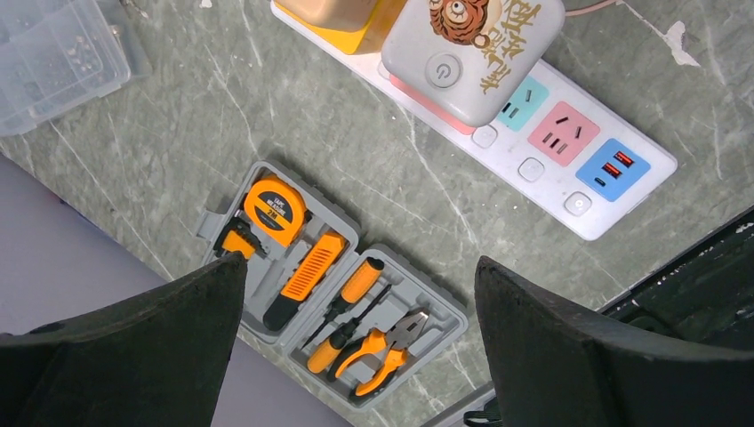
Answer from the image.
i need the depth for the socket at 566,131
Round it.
Around 26 cm.
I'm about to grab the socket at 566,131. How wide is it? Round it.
Around 3 cm.
